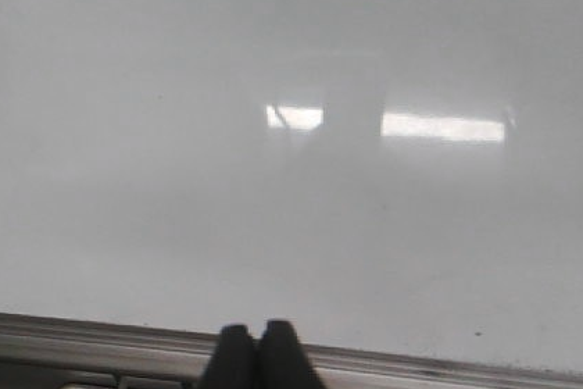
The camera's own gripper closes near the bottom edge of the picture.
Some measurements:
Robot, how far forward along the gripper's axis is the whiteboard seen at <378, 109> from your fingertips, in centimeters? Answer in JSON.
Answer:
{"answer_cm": 13.3}
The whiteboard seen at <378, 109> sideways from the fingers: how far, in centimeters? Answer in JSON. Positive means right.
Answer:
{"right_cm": 4.3}
